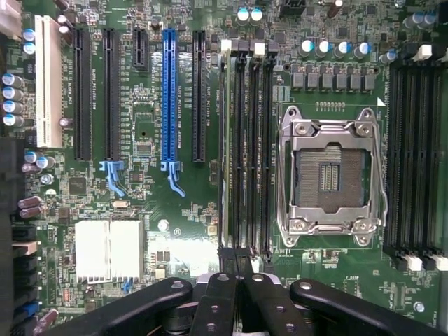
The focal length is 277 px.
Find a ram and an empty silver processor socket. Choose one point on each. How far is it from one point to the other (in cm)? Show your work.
Ram: pixel (224, 154), depth ≈ 19.8 cm
Empty silver processor socket: pixel (329, 176), depth ≈ 19.9 cm
Gap across the image ≈ 7.8 cm
Depth gap = 19.9 − 19.8 = 0.1 cm
Straight-line distance = √(gap across the image² + depth gap²) = √(7.8² + 0.1²) = 7.8 cm
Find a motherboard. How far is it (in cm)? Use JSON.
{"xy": [154, 231], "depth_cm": 20.0}
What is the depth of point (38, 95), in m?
0.180
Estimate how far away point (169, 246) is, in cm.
20.1
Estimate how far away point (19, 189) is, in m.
0.186
